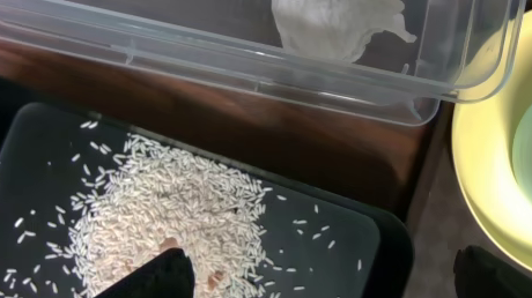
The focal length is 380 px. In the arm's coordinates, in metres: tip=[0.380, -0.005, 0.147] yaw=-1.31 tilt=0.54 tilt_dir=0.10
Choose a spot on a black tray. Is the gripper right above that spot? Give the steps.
Black tray: at (0, 112)
Where the gripper would land: (296, 204)
Offset right in the image ≈ -0.183 m
Offset up in the image ≈ 0.056 m
Image right, in the arm's axes = (cos(yaw), sin(yaw)) = (cos(-1.31), sin(-1.31)) = (0.258, -0.966)
Image up, in the arm's axes = (-sin(yaw), cos(yaw)) = (0.966, 0.258)
Move = offset right × image right + offset up × image up = -0.183 × (0.258, -0.966) + 0.056 × (0.966, 0.258) = (0.007, 0.191) m
Goal = tip + move = (0.380, -0.005) + (0.007, 0.191) = (0.387, 0.186) m
Length of the move = √(0.007² + 0.191²) = 0.191 m
Lined up (within 0.02 m)? 0.191 ≥ 0.02, so no
